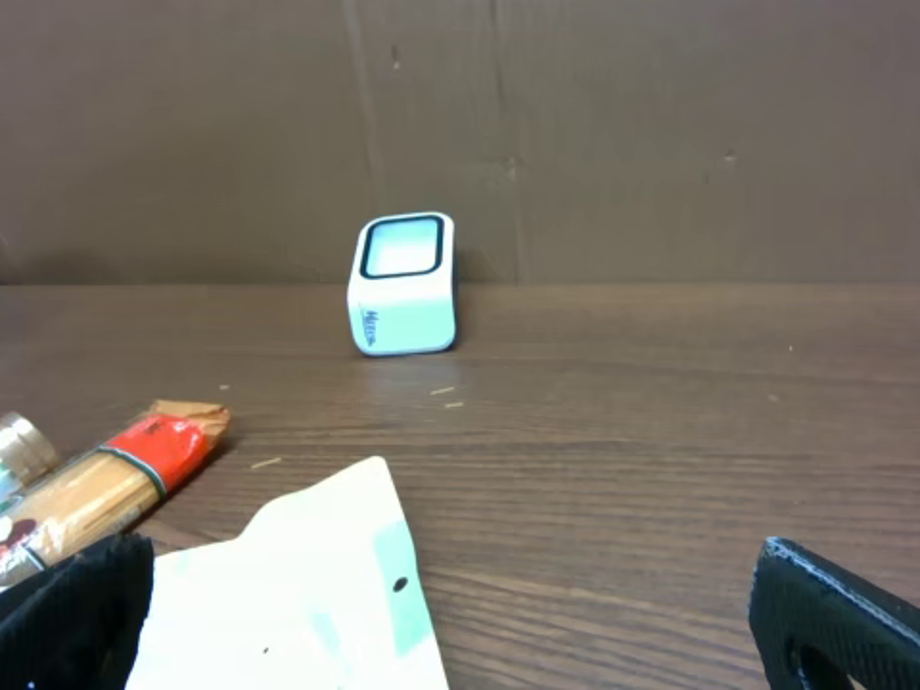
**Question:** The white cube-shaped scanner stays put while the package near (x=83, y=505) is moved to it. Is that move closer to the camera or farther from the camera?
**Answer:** farther

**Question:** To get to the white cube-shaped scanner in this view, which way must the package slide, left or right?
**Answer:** right

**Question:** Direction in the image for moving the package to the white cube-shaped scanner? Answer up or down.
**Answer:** up

